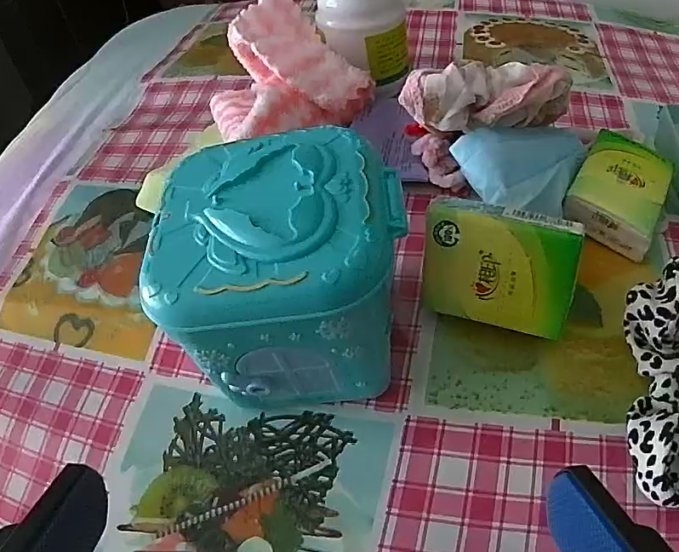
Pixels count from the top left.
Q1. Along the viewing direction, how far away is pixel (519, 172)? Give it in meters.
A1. 0.223 meters

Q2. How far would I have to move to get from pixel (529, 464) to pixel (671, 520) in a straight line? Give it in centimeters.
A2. 6.4 centimeters

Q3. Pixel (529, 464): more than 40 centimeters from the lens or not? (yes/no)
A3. no

